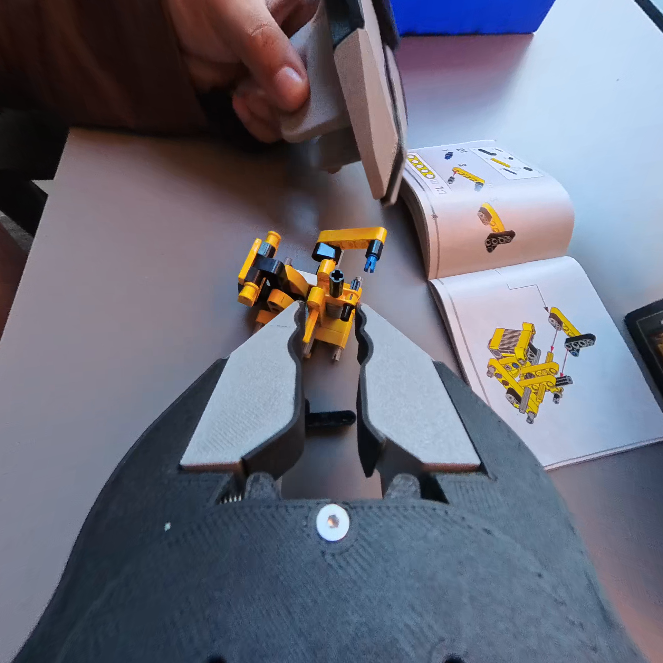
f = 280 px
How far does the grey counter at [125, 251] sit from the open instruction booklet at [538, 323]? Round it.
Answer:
Somewhere around 27 cm.
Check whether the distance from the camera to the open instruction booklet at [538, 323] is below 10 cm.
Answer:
nope
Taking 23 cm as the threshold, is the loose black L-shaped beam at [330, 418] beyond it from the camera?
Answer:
nope
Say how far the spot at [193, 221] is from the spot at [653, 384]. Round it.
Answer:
roughly 31 cm
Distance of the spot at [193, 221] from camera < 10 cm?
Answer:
nope
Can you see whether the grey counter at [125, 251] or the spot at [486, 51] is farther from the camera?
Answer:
The spot at [486, 51] is further away.
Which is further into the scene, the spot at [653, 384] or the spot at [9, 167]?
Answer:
That would be the spot at [9, 167].
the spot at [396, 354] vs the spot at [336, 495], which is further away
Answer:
I'd go with the spot at [336, 495].
